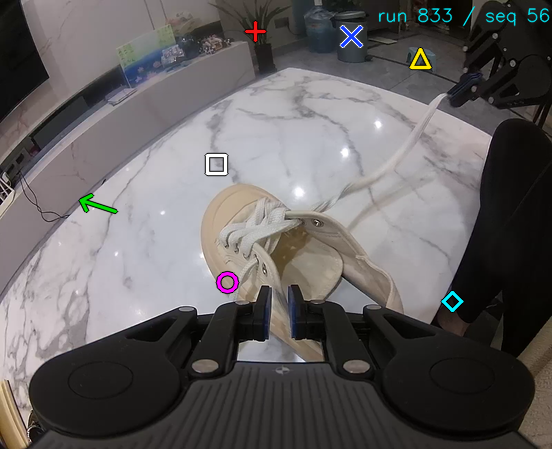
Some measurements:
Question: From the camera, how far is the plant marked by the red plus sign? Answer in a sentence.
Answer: The depth is 142.5 cm.

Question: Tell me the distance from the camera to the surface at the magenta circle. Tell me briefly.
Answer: 23.5 cm from the camera.

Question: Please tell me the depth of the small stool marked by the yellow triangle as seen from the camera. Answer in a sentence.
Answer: I'd estimate 147.9 cm.

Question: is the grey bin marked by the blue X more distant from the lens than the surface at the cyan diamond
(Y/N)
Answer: Y

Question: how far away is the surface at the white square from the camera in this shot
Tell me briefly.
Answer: Approximately 40.7 cm.

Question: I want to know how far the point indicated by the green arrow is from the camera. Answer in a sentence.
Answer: It's about 112.4 cm away.

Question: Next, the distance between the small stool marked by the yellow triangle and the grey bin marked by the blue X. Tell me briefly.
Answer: Looks like 58.3 cm.

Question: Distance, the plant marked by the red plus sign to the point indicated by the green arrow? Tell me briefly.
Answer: 158.9 cm

